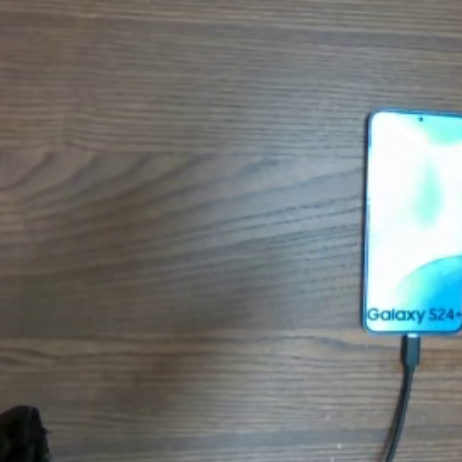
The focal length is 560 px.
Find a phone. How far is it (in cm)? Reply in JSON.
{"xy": [418, 140], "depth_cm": 39.4}
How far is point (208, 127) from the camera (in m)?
0.38
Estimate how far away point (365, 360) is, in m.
0.40
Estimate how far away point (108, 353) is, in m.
0.37
